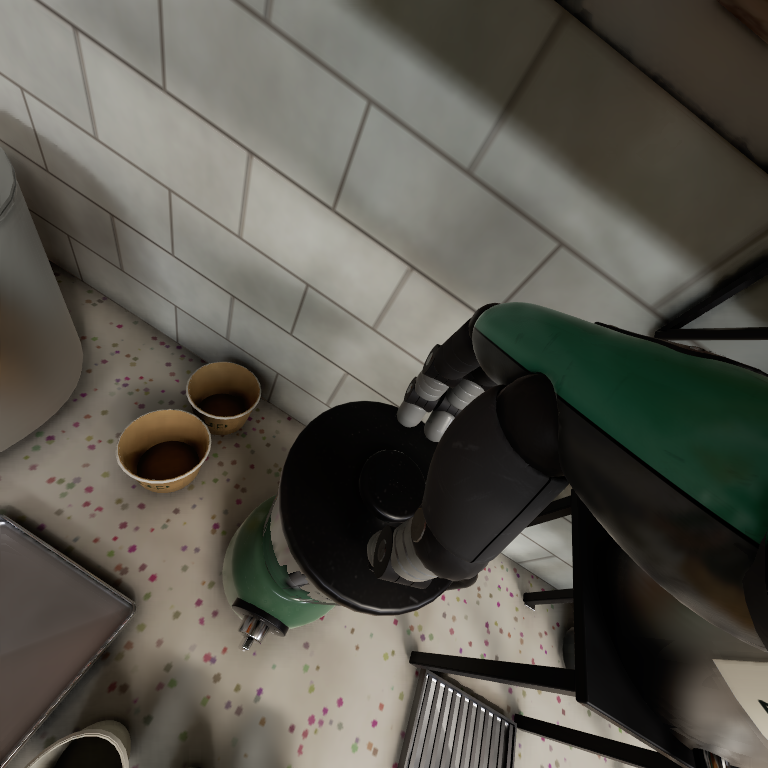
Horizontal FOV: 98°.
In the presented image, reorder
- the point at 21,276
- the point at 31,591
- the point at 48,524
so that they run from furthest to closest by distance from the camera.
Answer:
the point at 48,524 > the point at 31,591 > the point at 21,276

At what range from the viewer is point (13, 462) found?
0.431 meters

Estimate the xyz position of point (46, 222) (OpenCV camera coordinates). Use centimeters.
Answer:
(-54.6, -26.1, 53.2)

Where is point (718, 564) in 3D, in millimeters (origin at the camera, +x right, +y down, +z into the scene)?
(55, 30, 54)

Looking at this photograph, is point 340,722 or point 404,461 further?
point 340,722

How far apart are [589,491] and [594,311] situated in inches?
11.63

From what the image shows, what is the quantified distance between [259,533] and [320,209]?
365mm

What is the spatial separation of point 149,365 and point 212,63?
0.457m

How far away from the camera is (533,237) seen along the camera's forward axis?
0.289m

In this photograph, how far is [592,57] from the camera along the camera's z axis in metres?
0.212

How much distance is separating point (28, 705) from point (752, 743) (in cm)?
63.7

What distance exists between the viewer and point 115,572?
416 mm

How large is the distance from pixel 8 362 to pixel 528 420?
52.1 centimetres

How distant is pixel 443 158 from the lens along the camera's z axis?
0.908 ft

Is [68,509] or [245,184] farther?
[68,509]

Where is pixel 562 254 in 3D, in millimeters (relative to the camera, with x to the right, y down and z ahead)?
(157, -114, 290)

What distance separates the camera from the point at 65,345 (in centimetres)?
43.9

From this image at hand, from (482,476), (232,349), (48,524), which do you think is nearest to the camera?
(482,476)

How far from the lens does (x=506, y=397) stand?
0.315ft

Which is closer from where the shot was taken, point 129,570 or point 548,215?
point 548,215

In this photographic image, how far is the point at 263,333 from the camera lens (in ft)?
1.668

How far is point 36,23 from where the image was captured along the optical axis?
0.331 meters

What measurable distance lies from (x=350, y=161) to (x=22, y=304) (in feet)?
1.213
